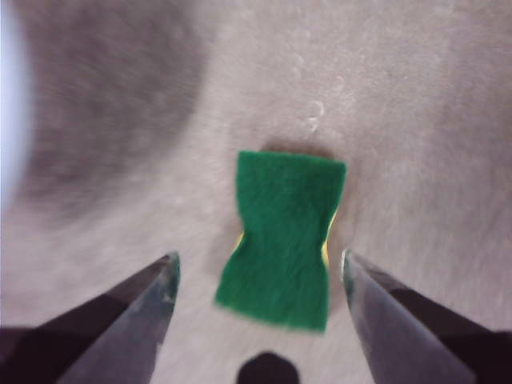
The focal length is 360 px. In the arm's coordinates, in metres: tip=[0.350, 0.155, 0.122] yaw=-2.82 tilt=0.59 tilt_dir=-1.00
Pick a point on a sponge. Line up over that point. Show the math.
Sponge: at (274, 282)
Going straight down, the gripper lands at: (283, 262)
Gap right in the image ≈ -0.005 m
Gap up in the image ≈ -0.011 m
Image right, in the arm's axes = (cos(yaw), sin(yaw)) = (cos(-2.82), sin(-2.82)) = (-0.949, -0.316)
Image up, in the arm's axes = (-sin(yaw), cos(yaw)) = (0.316, -0.949)
Move = gap right * image right + gap up * image up = -0.005 * (-0.949, -0.316) + (-0.011) * (0.316, -0.949) = (0.001, 0.012) m
Target = tip + move = (0.350, 0.155) + (0.001, 0.012) = (0.351, 0.167) m
Distance to move = sqrt(0.001^2 + 0.012^2) = 0.012 m
Already lined up (within 0.02 m)? 0.012 < 0.02, so yes
